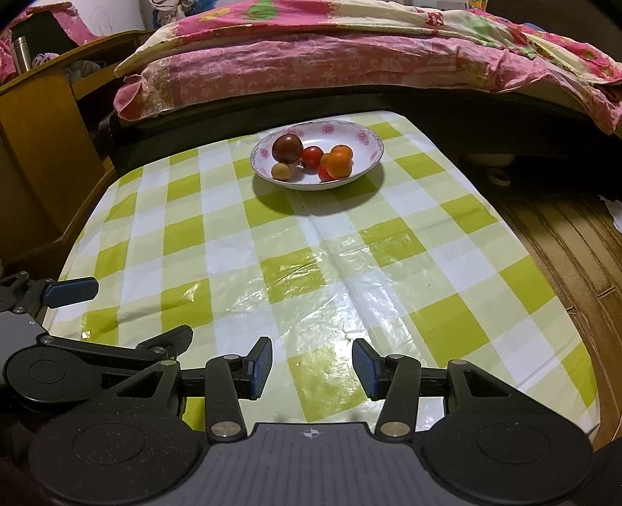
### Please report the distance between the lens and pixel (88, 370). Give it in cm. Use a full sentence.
From the viewpoint of this photo, pixel (88, 370) is 9.1 cm away.

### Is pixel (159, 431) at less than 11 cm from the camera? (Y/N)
Y.

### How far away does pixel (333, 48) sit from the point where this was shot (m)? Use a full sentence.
Seen from the camera, pixel (333, 48) lies at a depth of 0.387 m.

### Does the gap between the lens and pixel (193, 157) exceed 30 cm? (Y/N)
Y.

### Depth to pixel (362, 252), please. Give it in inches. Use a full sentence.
In this image, the depth of pixel (362, 252) is roughly 11.2 in.

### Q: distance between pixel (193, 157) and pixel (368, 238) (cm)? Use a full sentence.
The vector from pixel (193, 157) to pixel (368, 238) has a length of 34.5 cm.

